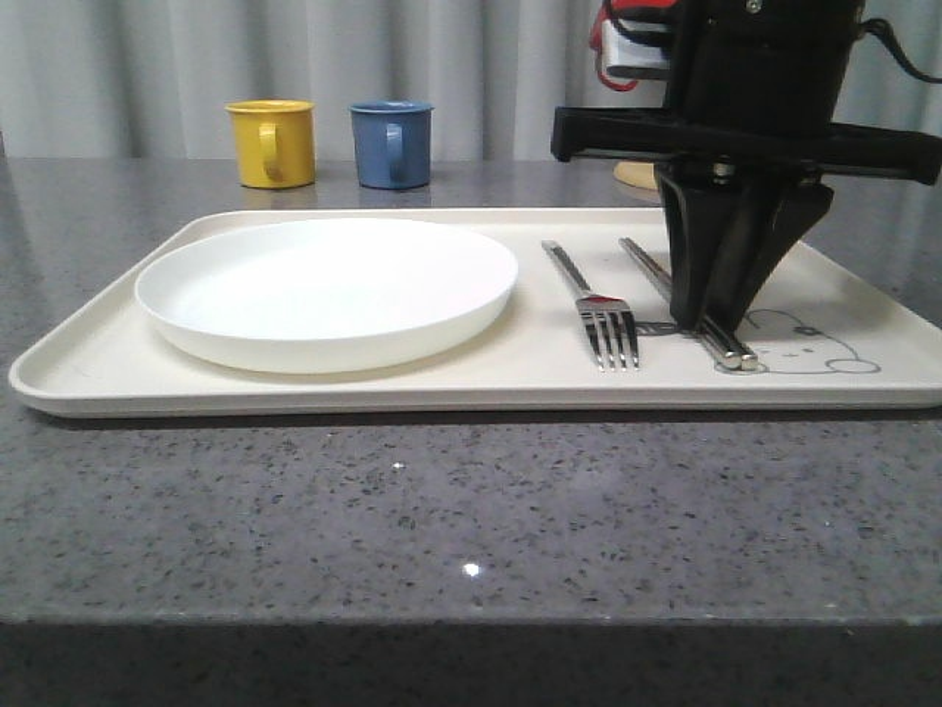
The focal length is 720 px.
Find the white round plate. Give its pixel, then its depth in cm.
(202, 298), 37.6 cm
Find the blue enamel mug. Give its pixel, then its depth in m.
(392, 139), 0.600 m
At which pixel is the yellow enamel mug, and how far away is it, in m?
(273, 137), 0.606 m
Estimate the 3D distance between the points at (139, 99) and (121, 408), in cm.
68.0
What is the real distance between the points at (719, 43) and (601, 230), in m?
0.23
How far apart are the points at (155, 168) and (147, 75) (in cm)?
10.1
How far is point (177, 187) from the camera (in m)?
0.85
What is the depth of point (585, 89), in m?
0.78
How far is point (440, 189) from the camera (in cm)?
77.9
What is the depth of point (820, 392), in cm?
26.2
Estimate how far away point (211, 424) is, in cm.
26.8
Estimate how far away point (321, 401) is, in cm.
26.0
